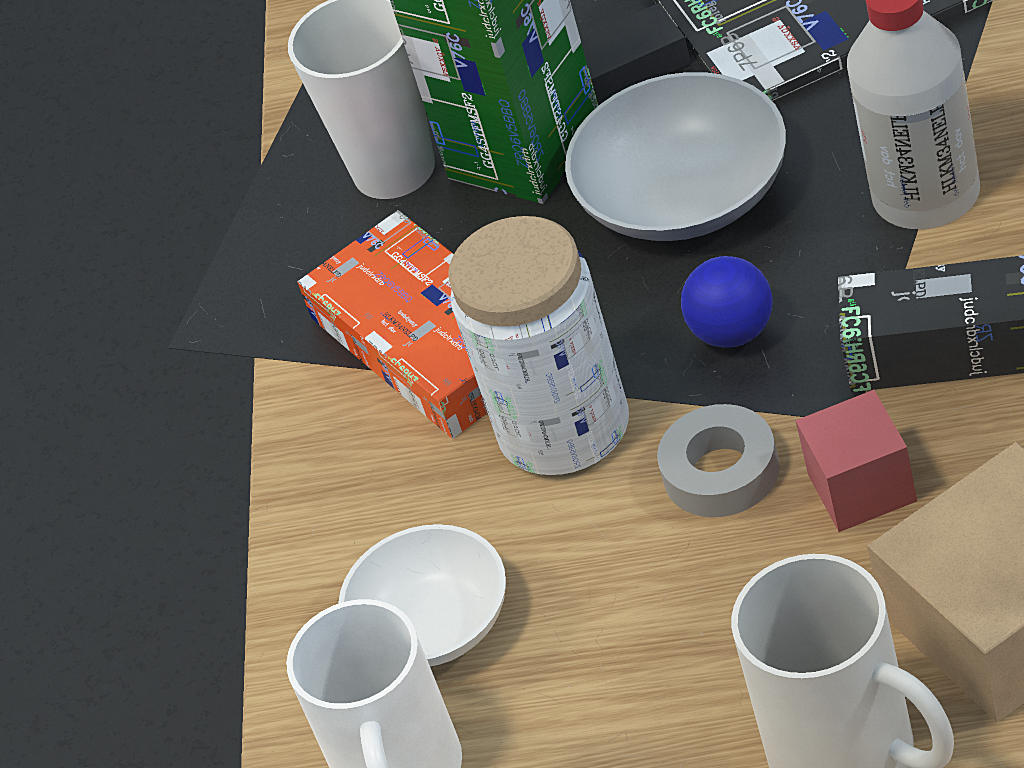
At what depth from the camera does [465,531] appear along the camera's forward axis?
1.640 metres

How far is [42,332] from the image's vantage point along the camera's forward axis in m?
3.161

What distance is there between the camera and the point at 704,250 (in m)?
1.778

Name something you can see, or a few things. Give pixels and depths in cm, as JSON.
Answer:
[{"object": "bottle", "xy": [913, 116], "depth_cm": 168.6}, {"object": "block", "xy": [856, 460], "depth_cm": 159.1}]

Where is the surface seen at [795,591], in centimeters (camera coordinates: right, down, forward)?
(13.7, 10.1, 148.9)

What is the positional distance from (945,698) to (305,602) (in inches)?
14.05

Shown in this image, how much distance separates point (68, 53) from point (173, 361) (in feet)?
1.732

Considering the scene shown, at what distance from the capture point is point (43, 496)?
118.34 inches

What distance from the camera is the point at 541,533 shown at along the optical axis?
1664 millimetres

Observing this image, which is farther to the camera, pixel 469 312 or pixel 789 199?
pixel 789 199

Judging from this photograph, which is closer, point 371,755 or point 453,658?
point 371,755

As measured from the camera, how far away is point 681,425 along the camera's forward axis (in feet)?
5.473

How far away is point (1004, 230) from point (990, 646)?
13.39 inches

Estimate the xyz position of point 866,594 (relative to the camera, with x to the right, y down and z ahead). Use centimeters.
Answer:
(17.0, 10.1, 146.9)

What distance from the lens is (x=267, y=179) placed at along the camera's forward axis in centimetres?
190.1

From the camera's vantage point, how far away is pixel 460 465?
171.0 cm

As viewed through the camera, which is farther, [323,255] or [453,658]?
[323,255]

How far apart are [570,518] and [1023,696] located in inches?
10.96
